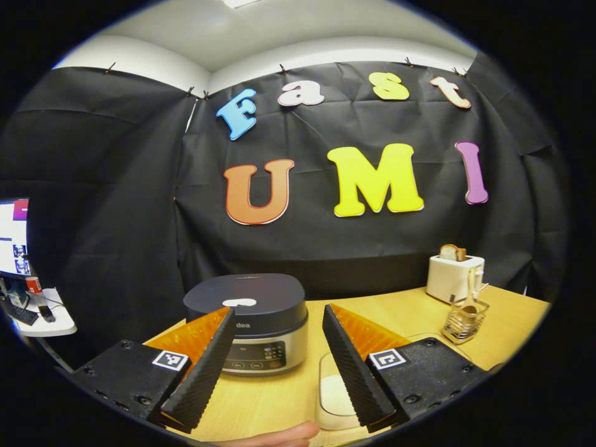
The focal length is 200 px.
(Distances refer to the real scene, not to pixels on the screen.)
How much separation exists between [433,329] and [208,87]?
1.748 metres

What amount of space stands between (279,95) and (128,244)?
103.6cm

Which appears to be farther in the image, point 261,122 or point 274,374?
point 261,122

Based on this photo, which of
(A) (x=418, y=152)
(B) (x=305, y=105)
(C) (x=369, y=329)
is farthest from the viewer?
(B) (x=305, y=105)

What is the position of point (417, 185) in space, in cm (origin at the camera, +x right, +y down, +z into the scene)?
(43.1, -15.2, 60.1)

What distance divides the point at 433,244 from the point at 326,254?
1.358 feet

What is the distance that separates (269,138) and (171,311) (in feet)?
3.284

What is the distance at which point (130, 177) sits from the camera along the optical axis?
60.8 centimetres

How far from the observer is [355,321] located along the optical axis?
0.115 metres

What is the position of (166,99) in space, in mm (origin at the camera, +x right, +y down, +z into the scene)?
(-730, -819, 707)

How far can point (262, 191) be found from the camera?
0.751m

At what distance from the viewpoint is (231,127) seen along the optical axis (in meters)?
0.829

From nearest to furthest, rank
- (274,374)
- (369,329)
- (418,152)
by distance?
(369,329), (274,374), (418,152)

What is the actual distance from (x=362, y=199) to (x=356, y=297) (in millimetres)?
410

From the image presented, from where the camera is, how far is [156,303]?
63.2 cm

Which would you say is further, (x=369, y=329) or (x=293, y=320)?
(x=293, y=320)

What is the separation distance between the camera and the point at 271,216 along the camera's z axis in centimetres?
73.3

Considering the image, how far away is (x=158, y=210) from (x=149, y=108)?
0.647 m

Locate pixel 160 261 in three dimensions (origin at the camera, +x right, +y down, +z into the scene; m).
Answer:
(-0.600, 0.192, 0.696)

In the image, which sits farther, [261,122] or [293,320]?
[261,122]

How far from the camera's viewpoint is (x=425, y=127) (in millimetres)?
582

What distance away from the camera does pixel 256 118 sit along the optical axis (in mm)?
801

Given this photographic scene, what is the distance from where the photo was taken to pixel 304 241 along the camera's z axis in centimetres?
70.5
